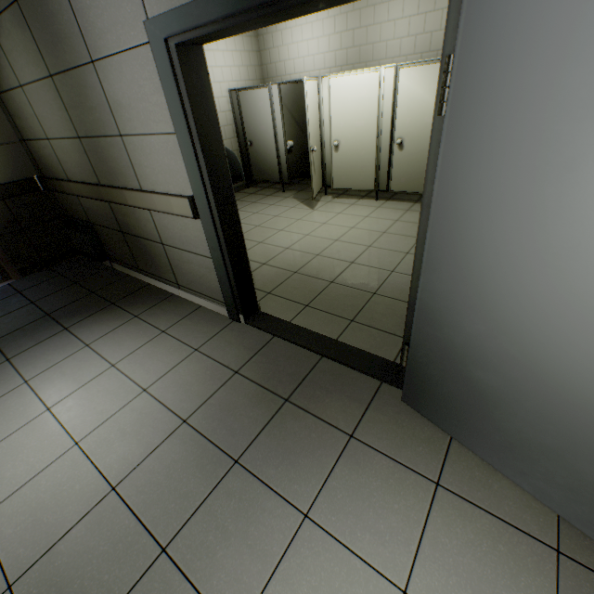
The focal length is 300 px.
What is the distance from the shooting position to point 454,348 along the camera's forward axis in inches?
57.1

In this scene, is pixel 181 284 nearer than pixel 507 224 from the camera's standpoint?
No

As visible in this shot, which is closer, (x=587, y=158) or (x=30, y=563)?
(x=587, y=158)

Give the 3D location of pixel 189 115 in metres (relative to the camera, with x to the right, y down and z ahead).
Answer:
(-0.69, -1.16, 1.90)

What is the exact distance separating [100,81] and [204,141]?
110 centimetres

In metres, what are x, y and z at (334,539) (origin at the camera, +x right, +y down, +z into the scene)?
(0.18, 1.16, 1.42)

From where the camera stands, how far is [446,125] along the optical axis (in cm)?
107

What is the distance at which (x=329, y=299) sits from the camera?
3.04 meters

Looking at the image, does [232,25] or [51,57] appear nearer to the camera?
[232,25]

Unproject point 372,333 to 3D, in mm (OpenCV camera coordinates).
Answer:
(652, 316, 2559)

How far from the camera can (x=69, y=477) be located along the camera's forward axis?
5.87 ft

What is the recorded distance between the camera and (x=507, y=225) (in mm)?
1049

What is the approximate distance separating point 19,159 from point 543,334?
18.7ft

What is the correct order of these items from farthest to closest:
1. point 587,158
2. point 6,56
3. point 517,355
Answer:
point 6,56
point 517,355
point 587,158

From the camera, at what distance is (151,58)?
1.86 meters

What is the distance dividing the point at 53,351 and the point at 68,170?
212 centimetres

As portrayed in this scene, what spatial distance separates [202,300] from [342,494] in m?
2.21

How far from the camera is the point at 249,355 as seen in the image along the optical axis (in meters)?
2.49

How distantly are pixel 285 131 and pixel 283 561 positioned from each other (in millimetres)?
6354

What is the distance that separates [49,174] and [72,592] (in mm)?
4427

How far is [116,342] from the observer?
9.20 ft

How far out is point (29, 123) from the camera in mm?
3422

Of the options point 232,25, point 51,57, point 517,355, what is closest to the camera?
point 517,355
